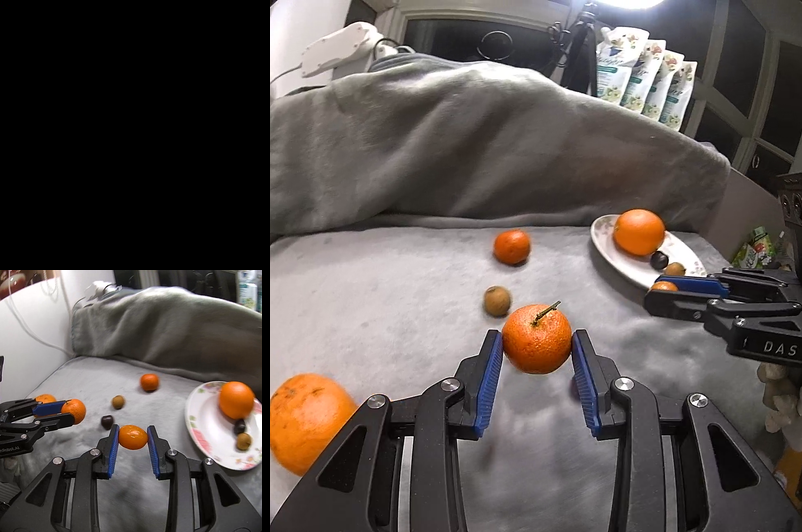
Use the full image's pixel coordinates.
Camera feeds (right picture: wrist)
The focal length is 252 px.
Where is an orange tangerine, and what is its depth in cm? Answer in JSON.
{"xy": [537, 339], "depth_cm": 11.3}
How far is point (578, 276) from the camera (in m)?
0.282
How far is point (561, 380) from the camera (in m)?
0.181
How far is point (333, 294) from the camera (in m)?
0.184
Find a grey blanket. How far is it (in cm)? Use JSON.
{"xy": [379, 303], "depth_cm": 19.4}
